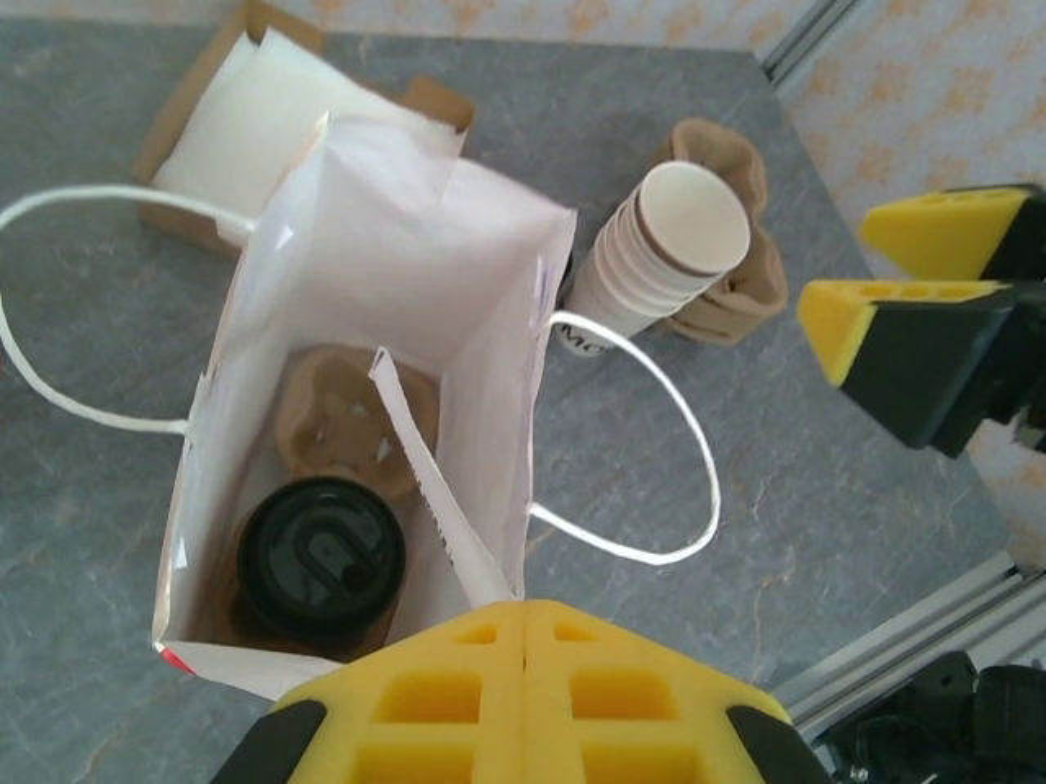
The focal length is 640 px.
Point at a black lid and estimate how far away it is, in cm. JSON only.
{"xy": [321, 564], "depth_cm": 33.7}
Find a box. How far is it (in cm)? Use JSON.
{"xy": [427, 97], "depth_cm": 57.6}
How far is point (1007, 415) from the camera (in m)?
0.214
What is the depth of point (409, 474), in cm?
46.6
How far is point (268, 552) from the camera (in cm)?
33.0
